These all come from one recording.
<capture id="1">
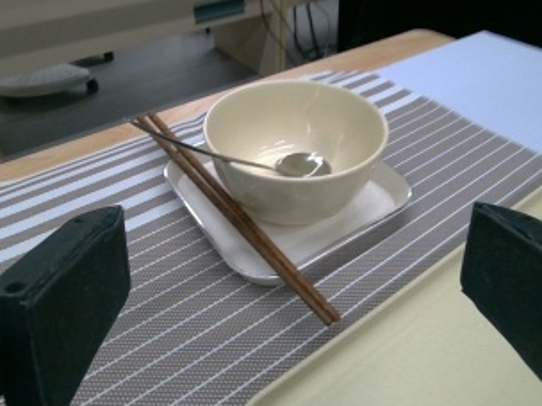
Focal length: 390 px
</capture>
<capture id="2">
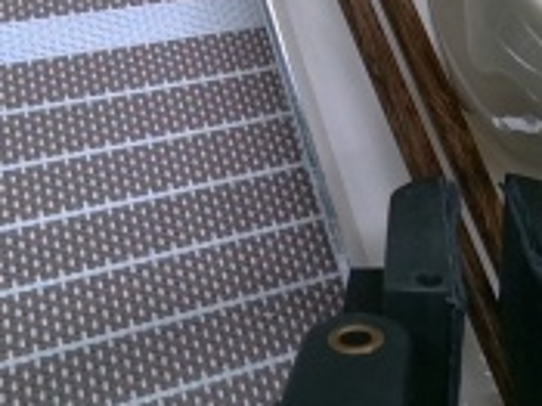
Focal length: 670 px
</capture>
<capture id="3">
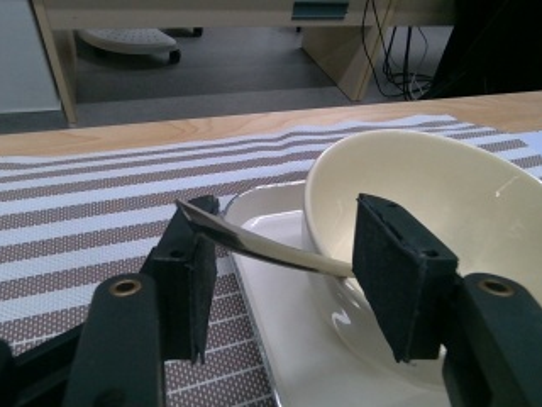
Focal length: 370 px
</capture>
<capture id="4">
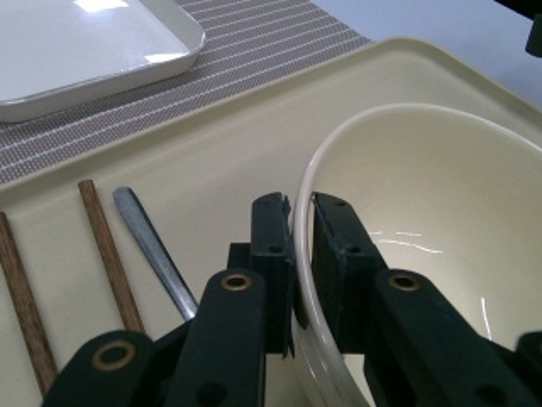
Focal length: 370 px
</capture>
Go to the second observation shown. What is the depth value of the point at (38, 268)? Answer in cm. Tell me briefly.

Close to 13.3 cm.

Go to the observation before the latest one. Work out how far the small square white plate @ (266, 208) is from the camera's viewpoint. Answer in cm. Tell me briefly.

Depth: 22.6 cm.

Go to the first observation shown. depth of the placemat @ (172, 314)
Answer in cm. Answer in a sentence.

The depth is 22.9 cm.

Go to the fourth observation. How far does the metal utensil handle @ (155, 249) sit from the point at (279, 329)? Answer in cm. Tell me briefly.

Best guess: 9.9 cm.

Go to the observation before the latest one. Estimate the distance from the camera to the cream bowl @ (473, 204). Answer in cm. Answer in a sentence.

The camera is 19.4 cm from the cream bowl @ (473, 204).

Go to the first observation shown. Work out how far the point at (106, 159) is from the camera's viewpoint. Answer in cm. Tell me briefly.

Looks like 34.3 cm.

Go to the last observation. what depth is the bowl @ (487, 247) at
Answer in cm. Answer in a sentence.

I'd say 17.0 cm.

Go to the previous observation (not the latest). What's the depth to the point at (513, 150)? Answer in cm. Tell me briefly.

Roughly 32.5 cm.

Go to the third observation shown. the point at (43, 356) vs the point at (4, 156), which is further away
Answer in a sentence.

The point at (4, 156) is further.

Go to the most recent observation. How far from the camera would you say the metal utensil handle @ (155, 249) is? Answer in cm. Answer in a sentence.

It's 16.1 cm away.

